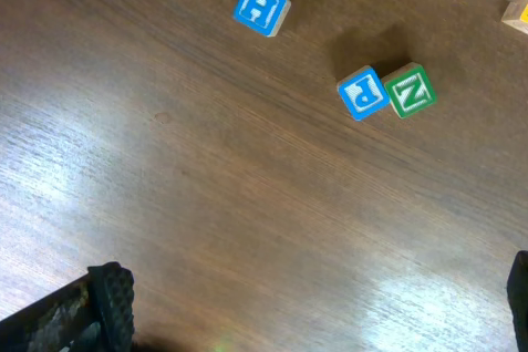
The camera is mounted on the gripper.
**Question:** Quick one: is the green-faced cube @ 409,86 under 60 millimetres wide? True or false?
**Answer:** true

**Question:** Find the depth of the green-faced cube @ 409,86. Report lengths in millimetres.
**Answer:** ~263 millimetres

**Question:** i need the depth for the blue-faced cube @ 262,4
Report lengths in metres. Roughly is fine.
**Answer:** ~0.25 metres

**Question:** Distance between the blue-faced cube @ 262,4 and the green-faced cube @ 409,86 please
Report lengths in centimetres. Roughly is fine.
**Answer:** ~12 centimetres

